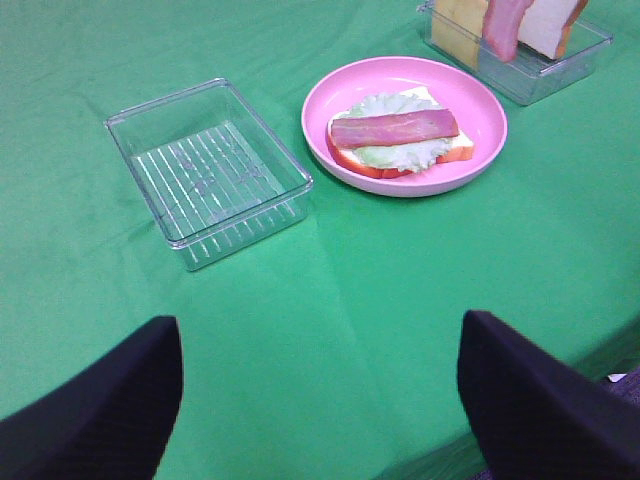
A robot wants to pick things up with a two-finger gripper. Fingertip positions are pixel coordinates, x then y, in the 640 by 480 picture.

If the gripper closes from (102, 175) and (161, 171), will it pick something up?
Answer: Yes

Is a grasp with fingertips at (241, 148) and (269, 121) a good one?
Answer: Yes

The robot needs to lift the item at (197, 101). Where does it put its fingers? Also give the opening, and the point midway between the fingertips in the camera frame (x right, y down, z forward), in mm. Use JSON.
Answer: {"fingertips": [[244, 153], [284, 137]], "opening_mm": 46, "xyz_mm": [-55, -75, 509]}

